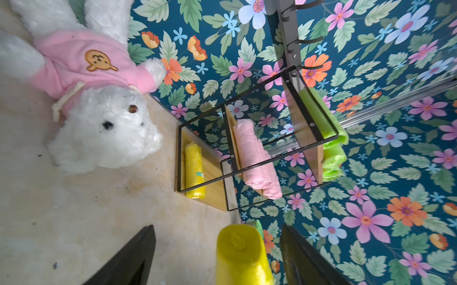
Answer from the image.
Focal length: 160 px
- wrist cam up-down from the gripper's centerline to the white plush bunny at (78, 64): Up 80 mm.
- forward gap from fingertips along the tool axis to the white plush bunny at (78, 64): 182 mm.
- sideways alignment to the yellow roll at (194, 167): Left 73 mm.
- TCP lateral offset to the white plush bunny at (78, 64): Left 197 mm.
- the yellow roll at (194, 167) offset from the jaw tips along pointing direction: 300 mm.
